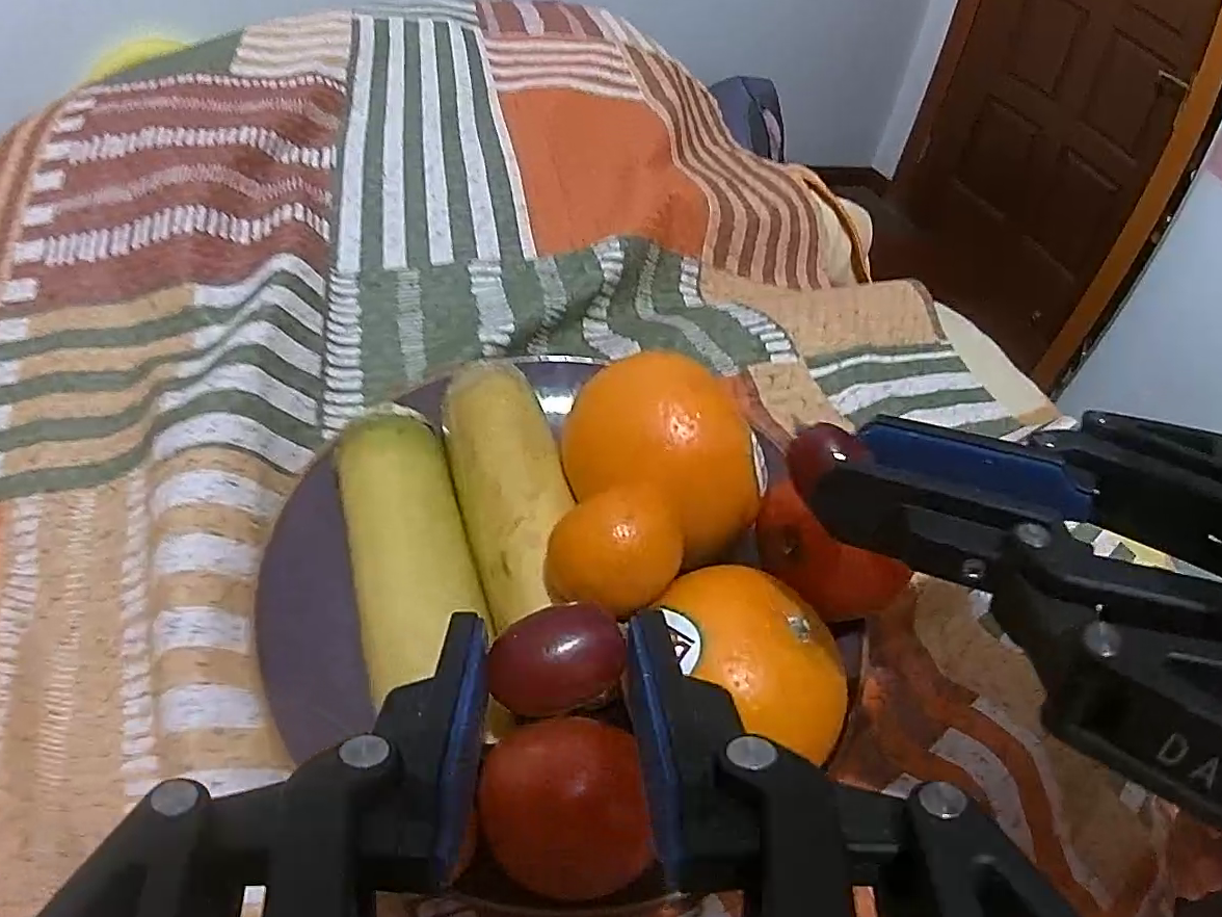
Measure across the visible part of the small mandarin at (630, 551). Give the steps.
Physical span ≈ 3.4 cm
Edge pixels: (546, 551), (684, 551)
Span in the image = 684 - 546 = 138 px
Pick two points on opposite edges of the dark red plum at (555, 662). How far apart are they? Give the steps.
Physical span ≈ 2.1 cm
Edge pixels: (545, 608), (566, 714)
Span in the image = √((566 - 545)² + (714 - 608)²) = 108 px
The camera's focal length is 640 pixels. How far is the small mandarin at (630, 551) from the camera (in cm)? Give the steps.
Depth = focal length × physical span / span in the image = 640 × 3.4 / 138 = 15.8 cm
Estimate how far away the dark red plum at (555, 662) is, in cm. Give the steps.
Depth = focal length × physical span / span in the image = 640 × 2.1 / 108 = 12.4 cm
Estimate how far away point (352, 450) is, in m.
0.197
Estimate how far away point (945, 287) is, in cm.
164.7
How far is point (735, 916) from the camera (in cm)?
13.4
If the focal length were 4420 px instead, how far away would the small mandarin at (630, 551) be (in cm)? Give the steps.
Depth = focal length × physical span / span in the image = 4420 × 3.4 / 138 = 108.9 cm
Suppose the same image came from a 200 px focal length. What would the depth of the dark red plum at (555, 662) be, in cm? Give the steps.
Depth = focal length × physical span / span in the image = 200 × 2.1 / 108 = 3.9 cm
